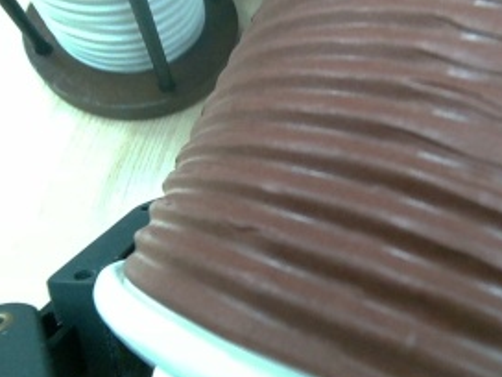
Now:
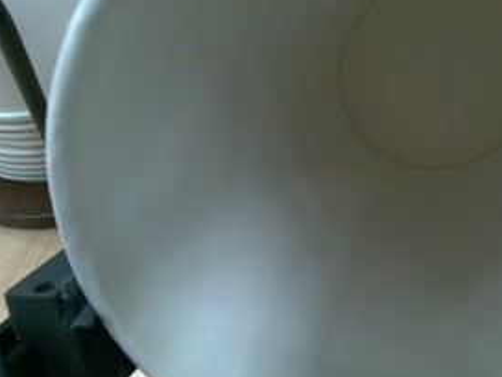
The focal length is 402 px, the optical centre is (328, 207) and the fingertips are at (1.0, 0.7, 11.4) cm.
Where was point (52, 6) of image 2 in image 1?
out of view
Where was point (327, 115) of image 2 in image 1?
out of view
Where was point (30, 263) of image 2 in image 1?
[134, 152]
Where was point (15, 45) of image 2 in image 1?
out of view
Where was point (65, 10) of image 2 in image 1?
out of view
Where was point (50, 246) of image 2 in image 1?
[150, 136]
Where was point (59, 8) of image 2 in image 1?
out of view
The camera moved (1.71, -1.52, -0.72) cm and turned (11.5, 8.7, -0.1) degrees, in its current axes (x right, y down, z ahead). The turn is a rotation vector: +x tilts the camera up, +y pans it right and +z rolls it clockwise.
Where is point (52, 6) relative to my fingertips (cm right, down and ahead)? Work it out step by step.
In image 1: out of view, so can't triangulate
Estimated depth ~ 14.7 cm
Right of the camera = (x - centre x) * depth / focal length = (52 - 328) * 14.7 / 402 = -10.1 cm
Down from the camera = (y - centre y) * depth / focal length = (6 - 207) * 14.7 / 402 = -7.3 cm
Offset = (right, down, depth) - fingertips = (-10.1, -7.3, 14.7) - (1.0, 0.7, 11.4) = (-11.1, -8.0, 3.3) cm
Between the fingers? no
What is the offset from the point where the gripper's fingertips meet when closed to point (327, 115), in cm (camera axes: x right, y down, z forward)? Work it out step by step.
In image 1: out of view, so can't triangulate
Estimated depth ~ 10.7 cm
Right of the camera = (x - centre x) * depth / focal length = (327 - 328) * 10.7 / 402 = 0.0 cm
Down from the camera = (y - centre y) * depth / focal length = (115 - 207) * 10.7 / 402 = -2.4 cm
Offset = (right, down, depth) - fingertips = (0.0, -2.4, 10.7) - (1.0, 0.7, 11.4) = (-1.0, -3.1, -0.7) cm
Between the fingers? no
